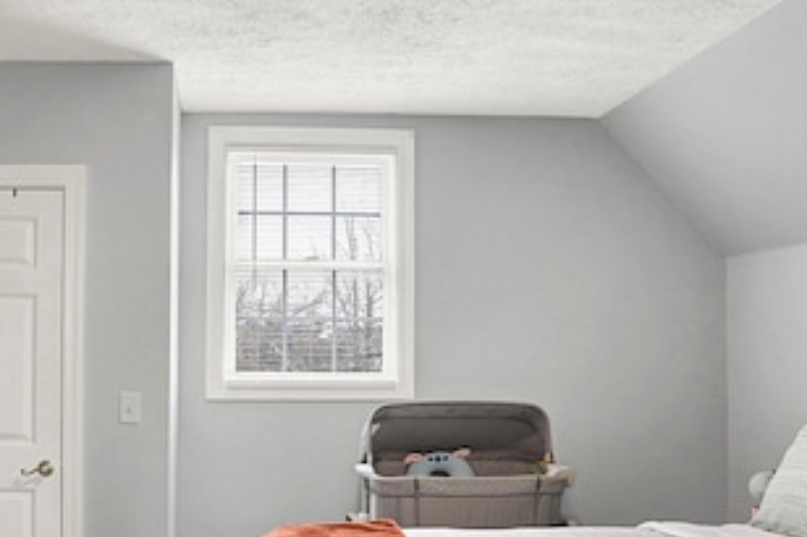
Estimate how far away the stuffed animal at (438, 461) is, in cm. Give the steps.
Edge pixels: (405, 468), (469, 462)
True span ≈ 26.7 cm
Apparent span = √((469 - 405)² + (468 - 462)²) = 64 px
Focal length ≈ 1000 px
Depth = focal length · true span / apparent span = 1000 · 26.7 / 64 = 417.2 cm
